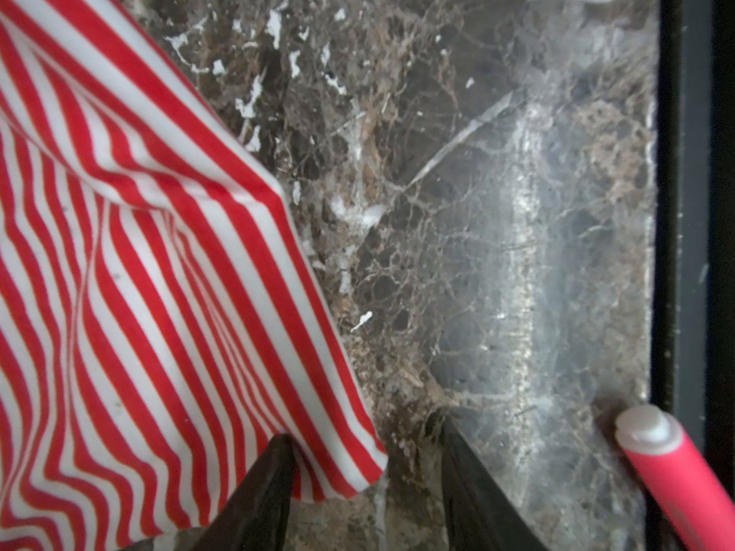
Should a centred tool travel towards or away from the right side of the frame to grab the striped cloth near (133, 341)?

away from

To centre the striped cloth near (133, 341), which direction would be counterproductive to pan, left or right?

right

